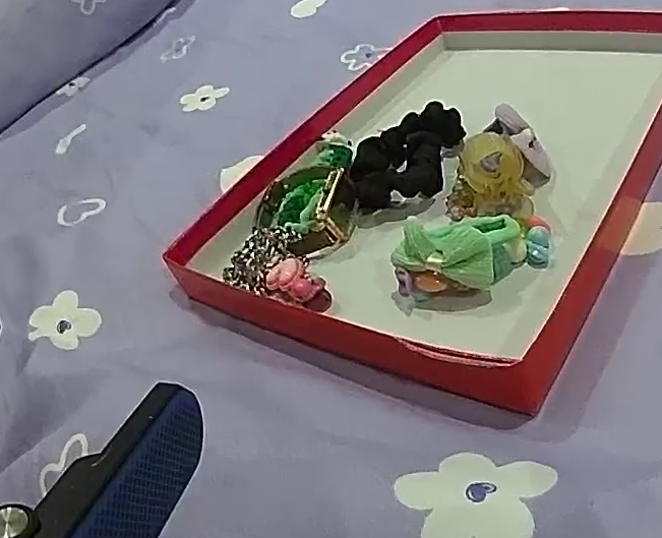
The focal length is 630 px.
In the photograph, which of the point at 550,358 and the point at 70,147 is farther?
the point at 70,147

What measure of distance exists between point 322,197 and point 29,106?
48.1 cm

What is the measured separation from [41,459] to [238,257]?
151mm

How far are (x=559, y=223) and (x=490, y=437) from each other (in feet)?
0.390

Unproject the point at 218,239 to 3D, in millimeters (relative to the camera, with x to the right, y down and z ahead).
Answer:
(-64, -16, 352)

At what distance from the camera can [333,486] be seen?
18.2 centimetres

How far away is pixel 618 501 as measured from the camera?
0.151 meters

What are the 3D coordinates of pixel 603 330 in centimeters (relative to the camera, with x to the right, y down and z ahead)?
(9.9, 2.4, 21.4)

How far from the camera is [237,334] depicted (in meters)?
0.291

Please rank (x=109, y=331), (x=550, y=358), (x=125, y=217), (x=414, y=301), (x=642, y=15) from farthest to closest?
1. (x=125, y=217)
2. (x=642, y=15)
3. (x=109, y=331)
4. (x=414, y=301)
5. (x=550, y=358)

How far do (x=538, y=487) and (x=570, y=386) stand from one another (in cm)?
5.3

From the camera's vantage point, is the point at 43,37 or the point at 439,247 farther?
the point at 43,37

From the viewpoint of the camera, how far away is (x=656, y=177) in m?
0.267

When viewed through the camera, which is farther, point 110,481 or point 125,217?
point 125,217

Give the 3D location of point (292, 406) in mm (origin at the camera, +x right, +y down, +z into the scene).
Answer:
(-15, 49, 223)

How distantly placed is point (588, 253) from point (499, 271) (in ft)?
0.165

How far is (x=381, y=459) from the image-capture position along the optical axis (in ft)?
0.614

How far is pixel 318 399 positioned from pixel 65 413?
112 mm

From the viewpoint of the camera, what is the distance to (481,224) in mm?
265

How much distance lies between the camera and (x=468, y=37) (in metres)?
0.442

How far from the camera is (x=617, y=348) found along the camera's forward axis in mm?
206

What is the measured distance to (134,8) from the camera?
0.683m

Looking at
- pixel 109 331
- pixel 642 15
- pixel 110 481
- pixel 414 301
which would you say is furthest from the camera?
pixel 642 15
